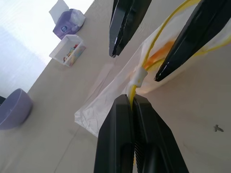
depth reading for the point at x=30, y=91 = 56cm
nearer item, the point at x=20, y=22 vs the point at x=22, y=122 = the point at x=22, y=122
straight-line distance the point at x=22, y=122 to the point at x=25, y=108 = 5cm
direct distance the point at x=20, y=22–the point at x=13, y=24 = 3cm
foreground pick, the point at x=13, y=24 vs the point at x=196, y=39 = the point at x=196, y=39
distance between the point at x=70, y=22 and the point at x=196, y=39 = 60cm
